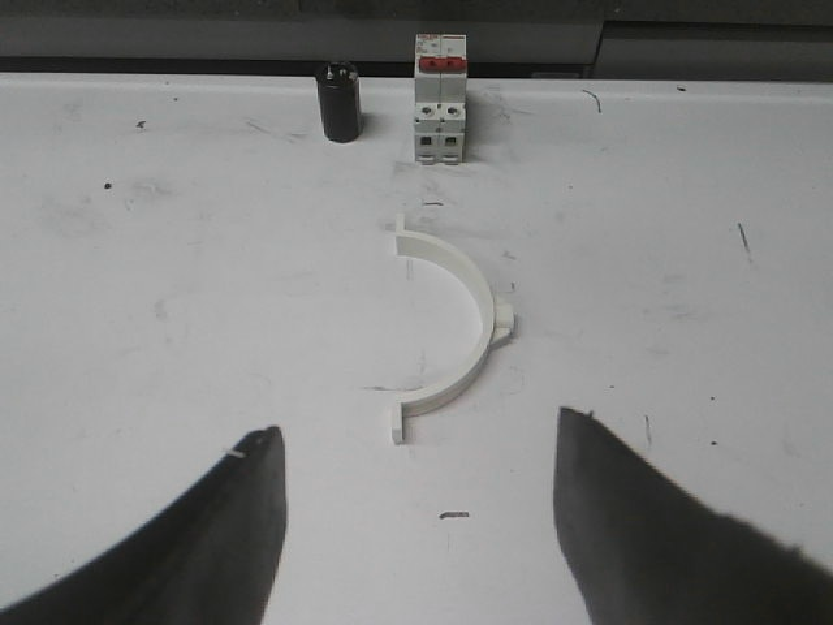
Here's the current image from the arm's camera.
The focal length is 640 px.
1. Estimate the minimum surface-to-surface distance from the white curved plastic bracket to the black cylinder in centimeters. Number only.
10
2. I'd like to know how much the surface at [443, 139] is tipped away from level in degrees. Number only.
87
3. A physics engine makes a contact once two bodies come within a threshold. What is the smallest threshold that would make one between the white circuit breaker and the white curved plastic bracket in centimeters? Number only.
7
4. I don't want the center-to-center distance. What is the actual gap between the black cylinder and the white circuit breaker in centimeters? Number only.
4
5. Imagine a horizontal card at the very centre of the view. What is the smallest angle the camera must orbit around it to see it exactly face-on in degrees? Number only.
32
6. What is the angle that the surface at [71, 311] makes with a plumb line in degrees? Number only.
90
